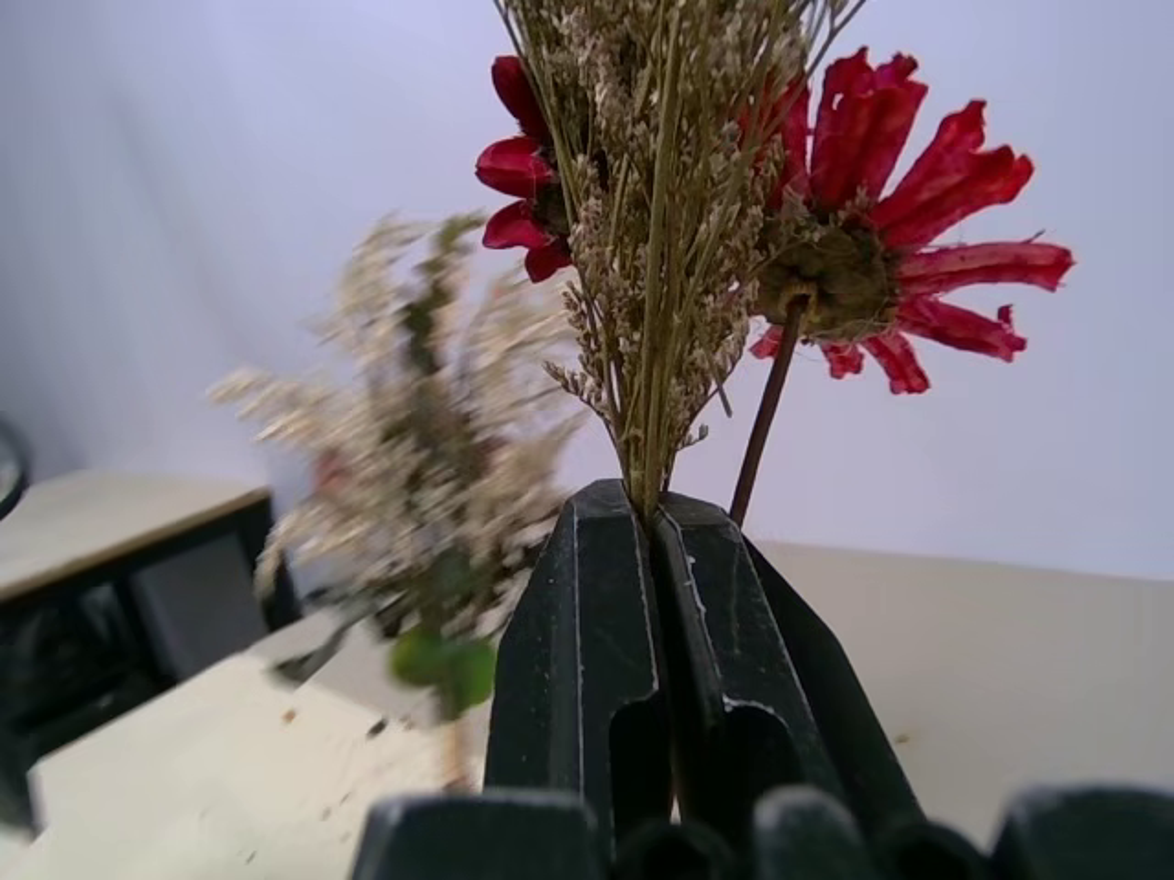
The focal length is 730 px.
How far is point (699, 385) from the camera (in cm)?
9.1
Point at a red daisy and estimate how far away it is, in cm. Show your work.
Position in the image: (532, 164)
Opposite edges: (506, 57), (529, 275)
Apparent span = √((529 − 506)² + (275 − 57)²) = 219 px
True span ≈ 3.4 cm
Depth = focal length × true span ÷ apparent span = 730 × 3.4 ÷ 219 = 11.3 cm
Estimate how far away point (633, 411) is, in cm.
9.2
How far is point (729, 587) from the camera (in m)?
0.07
